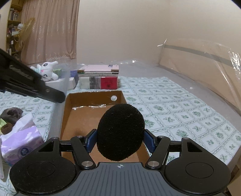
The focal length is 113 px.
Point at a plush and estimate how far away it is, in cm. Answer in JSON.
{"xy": [46, 70], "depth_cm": 52.9}
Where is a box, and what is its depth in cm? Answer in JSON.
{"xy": [66, 114], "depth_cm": 35.9}
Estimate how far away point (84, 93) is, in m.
0.42
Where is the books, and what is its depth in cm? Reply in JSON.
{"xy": [99, 78], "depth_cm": 60.4}
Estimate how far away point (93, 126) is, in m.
0.35
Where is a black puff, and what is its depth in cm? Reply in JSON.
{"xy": [120, 131], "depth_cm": 12.6}
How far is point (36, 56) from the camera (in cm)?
164.7
